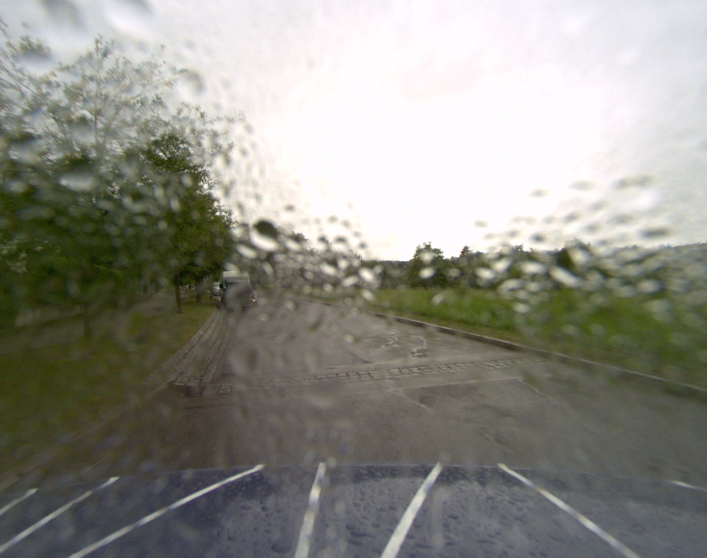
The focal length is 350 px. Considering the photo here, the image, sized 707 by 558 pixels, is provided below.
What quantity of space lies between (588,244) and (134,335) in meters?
57.8

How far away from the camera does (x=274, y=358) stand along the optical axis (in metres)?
7.58

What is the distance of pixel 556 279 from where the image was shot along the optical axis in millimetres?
46209

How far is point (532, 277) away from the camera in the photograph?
4605cm

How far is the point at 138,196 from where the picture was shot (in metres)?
5.74

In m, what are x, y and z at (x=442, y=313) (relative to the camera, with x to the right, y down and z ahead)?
(3.19, 1.28, 13.04)

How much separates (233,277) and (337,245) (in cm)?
3661

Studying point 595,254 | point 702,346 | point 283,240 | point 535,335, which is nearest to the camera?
point 702,346

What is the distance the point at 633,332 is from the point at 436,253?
39.0 meters

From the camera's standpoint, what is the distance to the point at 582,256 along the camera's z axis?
4967 centimetres

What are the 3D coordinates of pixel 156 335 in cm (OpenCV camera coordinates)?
(-522, 150, 872)

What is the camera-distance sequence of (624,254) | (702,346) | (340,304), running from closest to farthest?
(702,346), (340,304), (624,254)

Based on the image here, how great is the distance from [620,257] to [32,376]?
66.6m

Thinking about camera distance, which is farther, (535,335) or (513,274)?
(513,274)

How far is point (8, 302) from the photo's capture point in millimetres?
9206

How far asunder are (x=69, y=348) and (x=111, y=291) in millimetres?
9960

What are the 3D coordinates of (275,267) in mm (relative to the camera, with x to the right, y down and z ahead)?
(-9192, -1259, 39837)

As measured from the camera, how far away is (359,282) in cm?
4679

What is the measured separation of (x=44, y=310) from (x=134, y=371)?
9629mm

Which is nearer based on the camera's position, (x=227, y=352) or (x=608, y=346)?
(x=608, y=346)

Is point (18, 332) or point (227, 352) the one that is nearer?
point (227, 352)

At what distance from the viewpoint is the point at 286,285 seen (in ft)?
160

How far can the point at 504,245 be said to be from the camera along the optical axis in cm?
5176
